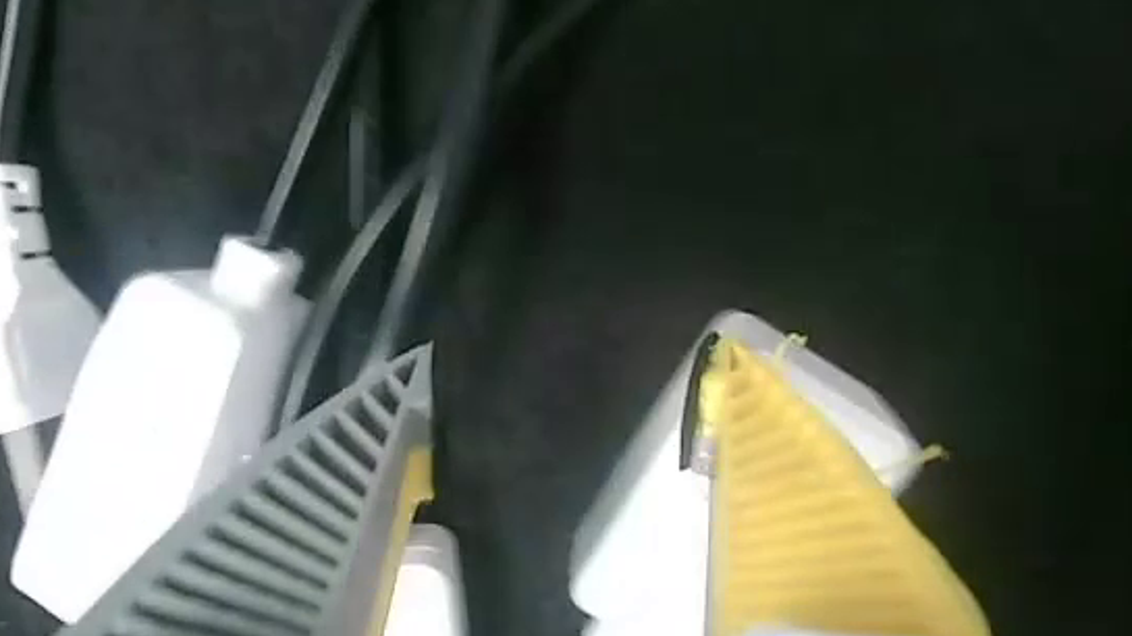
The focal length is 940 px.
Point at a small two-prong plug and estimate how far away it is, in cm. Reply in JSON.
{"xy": [1, 323], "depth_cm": 13.8}
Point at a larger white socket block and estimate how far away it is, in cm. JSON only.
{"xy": [150, 418], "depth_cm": 12.3}
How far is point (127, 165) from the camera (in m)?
0.14
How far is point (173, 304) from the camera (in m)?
0.12
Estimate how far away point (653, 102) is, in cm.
13.8
